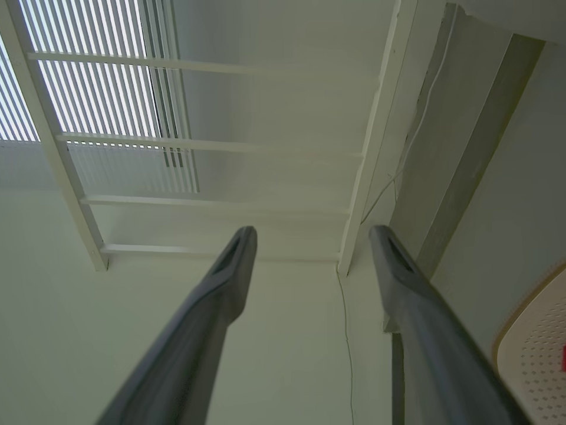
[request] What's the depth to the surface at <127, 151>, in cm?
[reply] ~86.6 cm.
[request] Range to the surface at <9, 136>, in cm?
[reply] ~97.5 cm.
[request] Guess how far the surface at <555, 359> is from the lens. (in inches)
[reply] ~15.3 in.
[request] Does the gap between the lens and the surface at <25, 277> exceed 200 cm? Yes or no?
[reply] No.
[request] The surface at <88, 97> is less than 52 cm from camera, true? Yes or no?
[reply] No.
